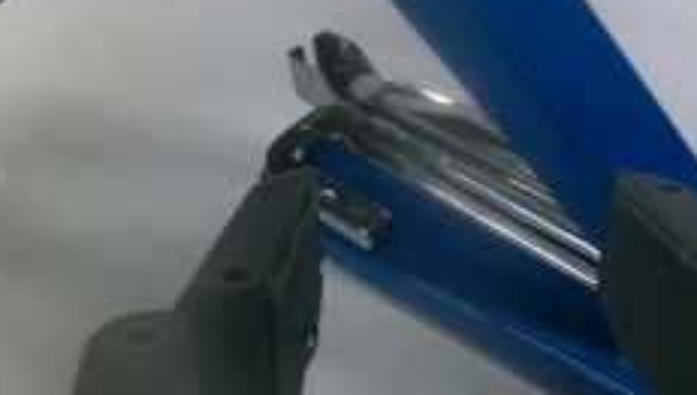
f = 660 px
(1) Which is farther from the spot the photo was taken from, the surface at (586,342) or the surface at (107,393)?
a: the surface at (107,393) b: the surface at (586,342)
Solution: b
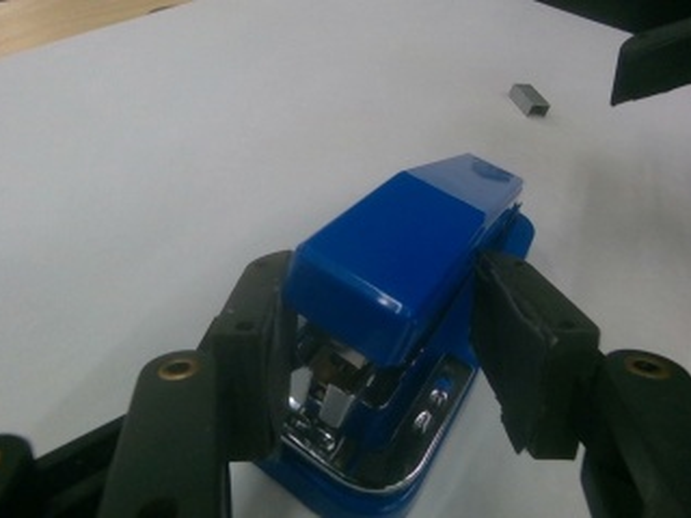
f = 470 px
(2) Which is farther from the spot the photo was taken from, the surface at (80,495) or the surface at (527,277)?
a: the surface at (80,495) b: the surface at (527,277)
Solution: b
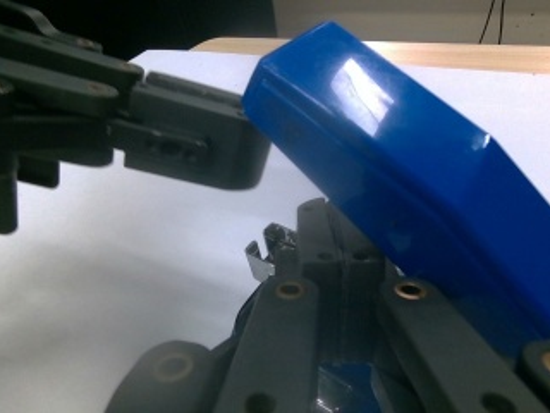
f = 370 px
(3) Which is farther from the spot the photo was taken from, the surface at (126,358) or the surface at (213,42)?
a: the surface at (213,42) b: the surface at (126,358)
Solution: a
